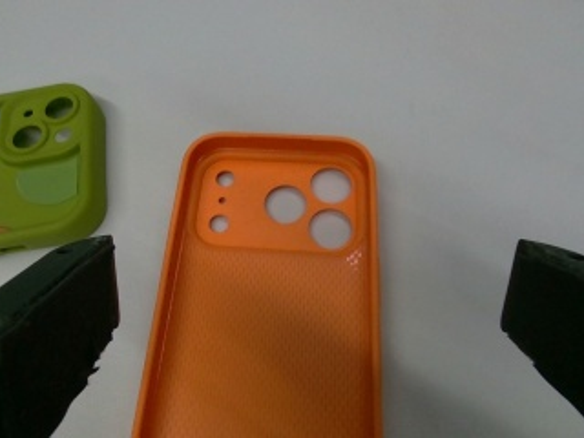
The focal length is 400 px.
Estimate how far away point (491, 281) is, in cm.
14.2
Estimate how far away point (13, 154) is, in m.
0.16
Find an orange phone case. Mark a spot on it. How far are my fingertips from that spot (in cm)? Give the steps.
Where the fingertips would meet: pixel (301, 242), depth ≈ 11.2 cm
Orange phone case: pixel (276, 302), depth ≈ 14.2 cm
Forward = object depth - fingertip depth = 14.2 - 11.2 = 3.0 cm
Right of the fingertips ≈ -0.6 cm
Down from the fingertips ≈ 2.3 cm
Distance = sqrt(forward^2 + right^2 + down^2) = sqrt(3.0^2 + (-0.6)^2 + 2.3^2) = 3.8 cm
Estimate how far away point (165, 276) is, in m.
0.14
